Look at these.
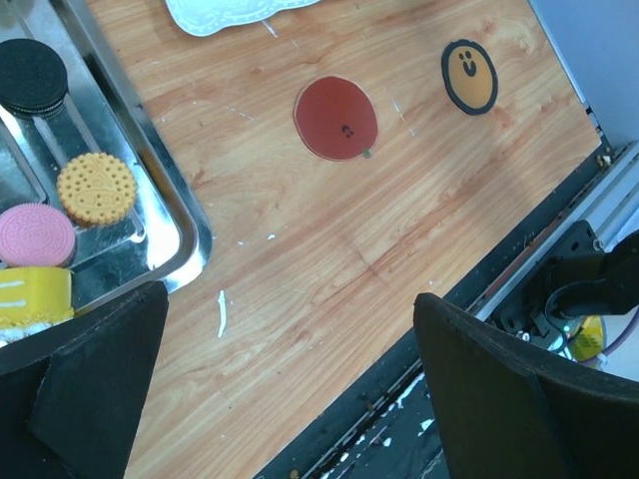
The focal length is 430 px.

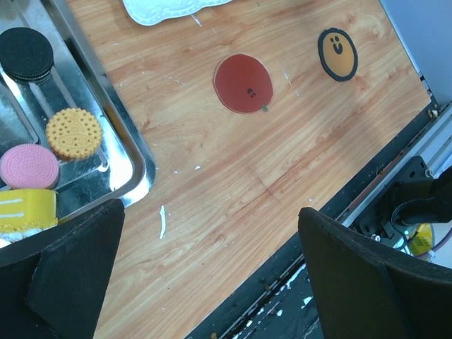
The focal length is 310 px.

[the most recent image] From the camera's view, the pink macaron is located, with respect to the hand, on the left.
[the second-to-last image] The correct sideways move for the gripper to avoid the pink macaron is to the right.
